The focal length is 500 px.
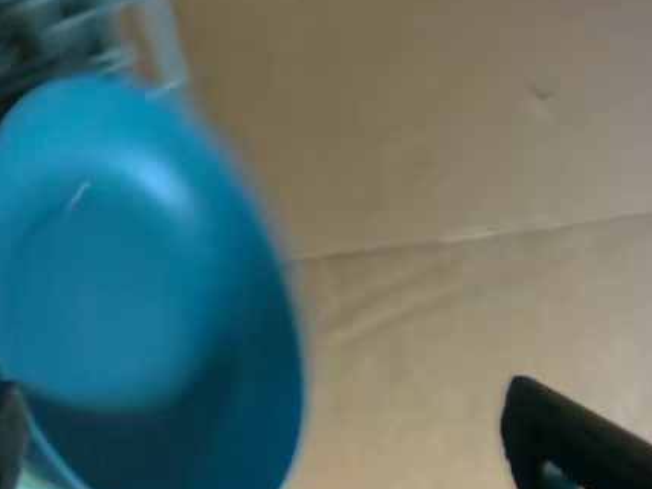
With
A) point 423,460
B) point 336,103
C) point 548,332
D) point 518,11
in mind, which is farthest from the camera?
point 423,460

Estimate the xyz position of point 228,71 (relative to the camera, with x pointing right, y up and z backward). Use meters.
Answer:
(-0.092, 0.163, -0.455)

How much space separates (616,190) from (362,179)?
214mm

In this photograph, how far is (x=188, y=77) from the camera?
459 mm

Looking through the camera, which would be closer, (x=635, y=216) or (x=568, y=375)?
(x=635, y=216)

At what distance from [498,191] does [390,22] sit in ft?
0.58

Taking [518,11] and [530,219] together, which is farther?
[530,219]

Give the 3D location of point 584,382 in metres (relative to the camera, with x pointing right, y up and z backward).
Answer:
(0.251, -0.136, -0.523)

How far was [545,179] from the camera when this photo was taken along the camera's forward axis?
0.46 m

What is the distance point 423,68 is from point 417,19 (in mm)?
40

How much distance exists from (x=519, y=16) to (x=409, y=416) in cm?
40.7

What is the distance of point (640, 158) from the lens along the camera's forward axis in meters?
0.44

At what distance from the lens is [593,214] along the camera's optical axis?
46.5 centimetres

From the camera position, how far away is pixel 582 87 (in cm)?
42.5

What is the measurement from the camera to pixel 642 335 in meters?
0.50

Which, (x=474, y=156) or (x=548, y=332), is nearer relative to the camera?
(x=474, y=156)

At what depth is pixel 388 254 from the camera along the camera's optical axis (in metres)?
0.50

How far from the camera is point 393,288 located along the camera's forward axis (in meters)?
0.52

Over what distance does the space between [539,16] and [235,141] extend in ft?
0.91

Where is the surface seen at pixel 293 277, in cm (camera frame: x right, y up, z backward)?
(-3.5, -3.5, -52.6)

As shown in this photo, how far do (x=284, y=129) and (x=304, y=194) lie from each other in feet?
0.22

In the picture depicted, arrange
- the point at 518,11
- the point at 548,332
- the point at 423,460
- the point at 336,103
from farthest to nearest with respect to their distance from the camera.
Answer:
1. the point at 423,460
2. the point at 548,332
3. the point at 336,103
4. the point at 518,11

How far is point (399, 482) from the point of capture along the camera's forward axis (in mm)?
603
